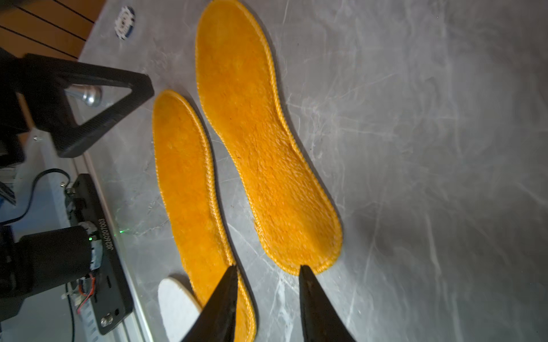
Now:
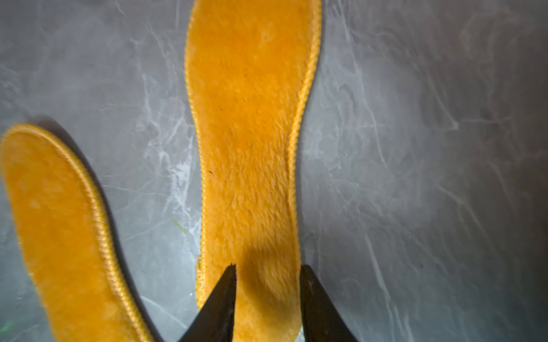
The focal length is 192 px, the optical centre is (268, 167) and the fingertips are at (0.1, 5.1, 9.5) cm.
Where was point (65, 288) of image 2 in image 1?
[182, 204]
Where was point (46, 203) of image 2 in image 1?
[176, 146]
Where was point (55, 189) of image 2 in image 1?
[183, 137]
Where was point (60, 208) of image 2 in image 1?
[185, 151]
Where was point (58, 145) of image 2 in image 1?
[188, 107]
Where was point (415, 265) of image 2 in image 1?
[474, 251]
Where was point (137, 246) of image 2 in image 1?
[230, 187]
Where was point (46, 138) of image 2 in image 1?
[181, 102]
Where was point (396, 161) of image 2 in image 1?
[474, 152]
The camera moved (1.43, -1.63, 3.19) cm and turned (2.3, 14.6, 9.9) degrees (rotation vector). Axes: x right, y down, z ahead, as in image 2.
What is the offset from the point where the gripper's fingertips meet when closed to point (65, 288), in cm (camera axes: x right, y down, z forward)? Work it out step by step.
In image 1: (182, 204)
Lens distortion: small
With the camera's turn undone = (182, 204) rotated by (-2.3, -14.6, -9.9) degrees = (123, 240)
Parallax in x = 123 − 65 = 58 px
Pixels from centre = 123 − 268 = -145 px
Depth = (focal length × move right − pixels from centre × move ahead) / parallax = (192 × 1.43 − (-145) × 3.19) / 58 = (274.56 − (-462.55)) / 58 = 737.11 / 58 = 12.7 cm
Right of the camera ≈ -13.4 cm
Down from the camera ≈ 7.5 cm
Offset = (right, down, depth) − fingertips = (-13.4, 7.5, 12.7) − (0.1, 5.1, 9.5) = (-13.5, 2.4, 3.2) cm
Would the fingertips close on that exact spot? no
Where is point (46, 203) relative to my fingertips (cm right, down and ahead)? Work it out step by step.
In image 1: (176, 146)
Lens distortion: small
With the camera's turn undone = (176, 146) rotated by (-2.3, -14.6, -9.9) degrees = (104, 174)
Parallax in x = 104 − 46 = 58 px
Pixels from centre = 104 − 268 = -164 px
Depth = (focal length × move right − pixels from centre × move ahead) / parallax = (192 × 1.43 − (-164) × 3.19) / 58 = (274.56 − (-523.16)) / 58 = 797.72 / 58 = 13.8 cm
Right of the camera ≈ -16.0 cm
Down from the camera ≈ 2.4 cm
Offset = (right, down, depth) − fingertips = (-16.0, 2.4, 13.8) − (0.1, 5.1, 9.5) = (-16.1, -2.7, 4.3) cm
Would the fingertips close on that exact spot? no
